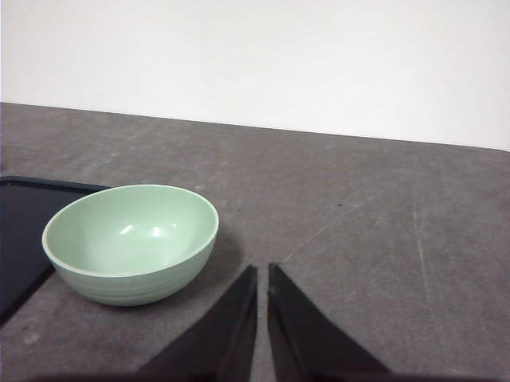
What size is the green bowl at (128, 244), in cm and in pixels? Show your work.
Real size ≈ 12.4 cm
Edge pixels: (42, 245), (213, 245)
Size in the image = 213 − 42 = 171 px
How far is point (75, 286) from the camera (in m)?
0.257
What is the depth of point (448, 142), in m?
0.709
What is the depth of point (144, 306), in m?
0.295
